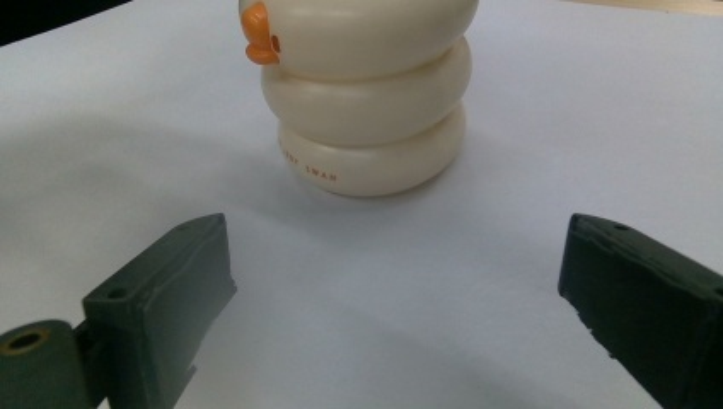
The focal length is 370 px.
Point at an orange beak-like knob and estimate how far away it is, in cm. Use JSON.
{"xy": [261, 48], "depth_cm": 14.0}
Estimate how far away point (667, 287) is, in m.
0.062
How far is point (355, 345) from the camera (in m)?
0.139
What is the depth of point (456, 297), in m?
0.148
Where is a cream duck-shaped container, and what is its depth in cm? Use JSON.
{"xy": [365, 60], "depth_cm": 13.5}
